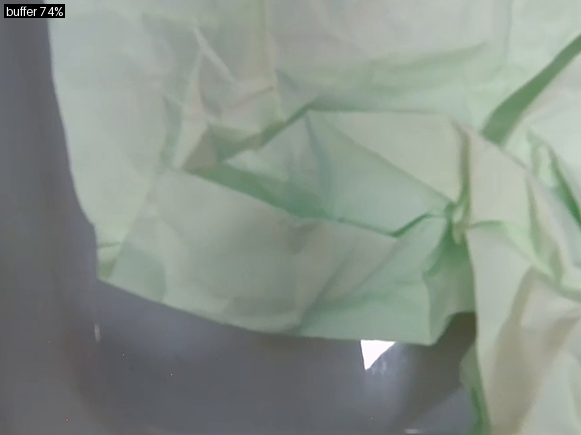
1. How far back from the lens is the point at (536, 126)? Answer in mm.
71 millimetres
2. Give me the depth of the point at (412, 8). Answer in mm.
75 millimetres
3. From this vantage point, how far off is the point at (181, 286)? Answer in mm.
79 millimetres
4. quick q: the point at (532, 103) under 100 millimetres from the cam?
yes
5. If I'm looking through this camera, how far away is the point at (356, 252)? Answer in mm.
75 millimetres
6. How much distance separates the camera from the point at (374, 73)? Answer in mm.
75 millimetres
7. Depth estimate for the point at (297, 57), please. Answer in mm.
76 millimetres
